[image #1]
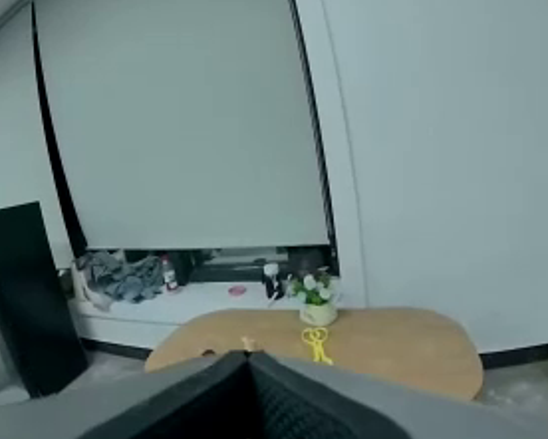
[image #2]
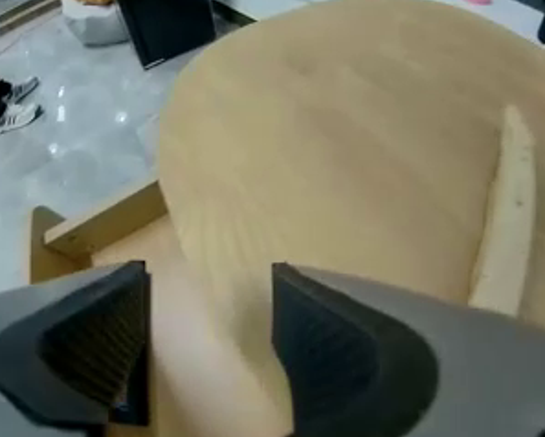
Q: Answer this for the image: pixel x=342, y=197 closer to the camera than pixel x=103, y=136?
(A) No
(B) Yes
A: (B)
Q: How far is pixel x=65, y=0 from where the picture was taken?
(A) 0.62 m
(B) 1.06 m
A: (B)
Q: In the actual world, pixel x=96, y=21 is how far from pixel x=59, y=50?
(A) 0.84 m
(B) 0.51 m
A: (B)
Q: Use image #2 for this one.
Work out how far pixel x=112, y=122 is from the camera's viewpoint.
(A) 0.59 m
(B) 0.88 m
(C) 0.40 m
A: (B)
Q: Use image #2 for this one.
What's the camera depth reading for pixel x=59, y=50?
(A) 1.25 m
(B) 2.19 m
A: (A)
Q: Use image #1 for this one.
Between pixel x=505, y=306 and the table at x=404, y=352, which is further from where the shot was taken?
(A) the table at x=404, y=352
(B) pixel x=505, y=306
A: (B)
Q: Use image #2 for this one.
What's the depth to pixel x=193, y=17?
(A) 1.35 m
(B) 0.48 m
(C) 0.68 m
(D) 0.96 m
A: (D)
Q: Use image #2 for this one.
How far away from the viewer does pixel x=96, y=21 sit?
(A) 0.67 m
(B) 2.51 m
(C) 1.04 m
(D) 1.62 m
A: (C)
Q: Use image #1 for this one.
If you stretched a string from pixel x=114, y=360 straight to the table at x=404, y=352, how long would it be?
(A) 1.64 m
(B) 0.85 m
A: (A)
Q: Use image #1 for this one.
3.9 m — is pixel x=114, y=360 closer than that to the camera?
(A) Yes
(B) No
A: (A)
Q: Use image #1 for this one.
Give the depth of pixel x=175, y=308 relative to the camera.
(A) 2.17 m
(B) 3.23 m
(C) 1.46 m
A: (C)
